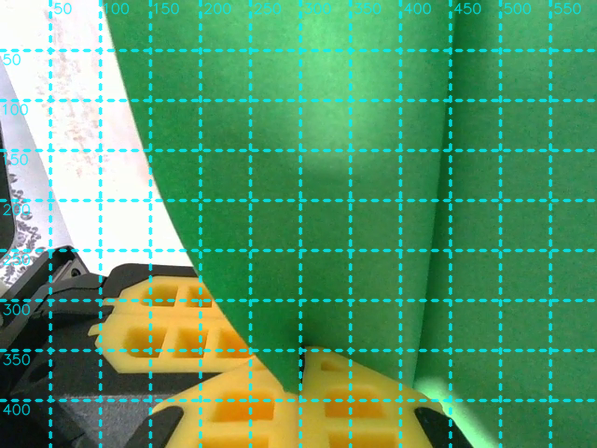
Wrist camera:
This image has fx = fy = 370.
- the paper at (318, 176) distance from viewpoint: 6.5 cm.
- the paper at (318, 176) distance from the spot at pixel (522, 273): 4.1 cm.
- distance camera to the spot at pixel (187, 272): 12.1 cm.
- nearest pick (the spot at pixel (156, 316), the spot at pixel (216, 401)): The spot at pixel (216, 401).
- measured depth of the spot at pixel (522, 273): 6.5 cm.
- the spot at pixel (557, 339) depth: 6.5 cm.
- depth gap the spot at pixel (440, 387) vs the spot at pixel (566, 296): 2.7 cm.
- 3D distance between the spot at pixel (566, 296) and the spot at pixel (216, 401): 6.4 cm.
